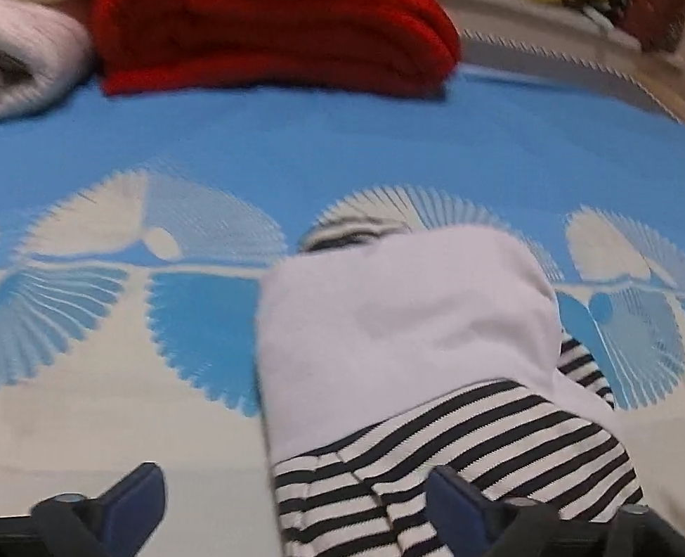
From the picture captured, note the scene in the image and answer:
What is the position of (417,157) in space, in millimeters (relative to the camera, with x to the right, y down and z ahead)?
(101, -163, 690)

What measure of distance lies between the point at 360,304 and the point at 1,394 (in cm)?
27.7

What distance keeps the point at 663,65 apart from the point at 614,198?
3.434ft

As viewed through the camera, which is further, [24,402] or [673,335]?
[673,335]

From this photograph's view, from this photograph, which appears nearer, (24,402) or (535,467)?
(535,467)

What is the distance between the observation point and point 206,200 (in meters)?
0.548

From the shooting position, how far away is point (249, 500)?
1.019ft

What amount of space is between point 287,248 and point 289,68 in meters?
0.405

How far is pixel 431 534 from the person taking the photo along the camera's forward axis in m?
0.228

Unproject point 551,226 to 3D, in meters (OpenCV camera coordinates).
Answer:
(0.261, -0.070, 0.619)

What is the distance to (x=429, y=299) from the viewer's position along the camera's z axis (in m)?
0.333

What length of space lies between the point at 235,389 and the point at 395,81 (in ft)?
2.051

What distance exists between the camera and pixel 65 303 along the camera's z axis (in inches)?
16.11

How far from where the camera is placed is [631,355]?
0.470 metres

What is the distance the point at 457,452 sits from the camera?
0.879 feet

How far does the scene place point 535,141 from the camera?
0.808 metres

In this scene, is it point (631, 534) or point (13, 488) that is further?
point (13, 488)
